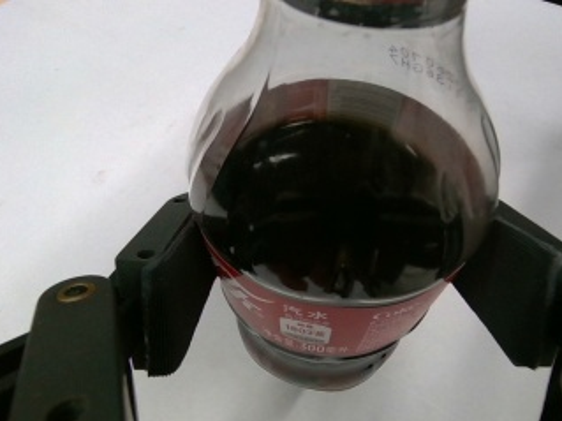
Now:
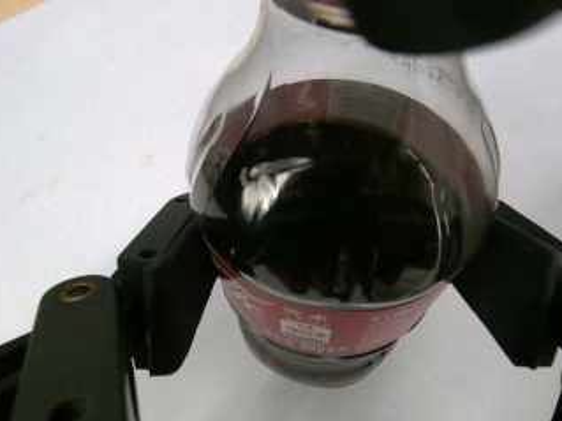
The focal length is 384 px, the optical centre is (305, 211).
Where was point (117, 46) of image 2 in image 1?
[60, 58]
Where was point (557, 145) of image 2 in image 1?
[529, 127]
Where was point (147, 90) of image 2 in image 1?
[95, 102]
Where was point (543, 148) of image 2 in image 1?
[515, 132]
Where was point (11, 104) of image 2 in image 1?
out of view
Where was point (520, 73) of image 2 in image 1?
[485, 57]
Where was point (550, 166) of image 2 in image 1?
[524, 149]
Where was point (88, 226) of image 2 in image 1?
[35, 254]
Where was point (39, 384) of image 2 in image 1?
on the gripper
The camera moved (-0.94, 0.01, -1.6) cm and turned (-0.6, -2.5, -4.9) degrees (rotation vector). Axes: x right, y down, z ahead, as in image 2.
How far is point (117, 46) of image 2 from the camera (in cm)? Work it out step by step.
Match in image 1: (60, 58)
Lens distortion: small
Without the rotation = (60, 58) rotated by (0.6, 2.5, 4.9) degrees = (96, 38)
Disparity in x = 96 − 117 = -21 px
Pixels from centre = 96 − 305 = -209 px
Depth = (focal length × move right − pixels from centre × move ahead) ÷ disparity = (384 × (-0.94) − (-209) × (-1.6)) ÷ (-21) = (-360.96 − 334.4) ÷ (-21) = -695.36 ÷ (-21) = 33.1 cm
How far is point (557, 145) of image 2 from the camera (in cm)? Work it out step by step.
Match in image 1: (529, 127)
Lens distortion: small
Without the rotation = (529, 127) rotated by (0.6, 2.5, 4.9) degrees = (559, 141)
Disparity in y = 141 − 145 = -4 px, too small to triangulate
Depth by eye ≈ 28.7 cm
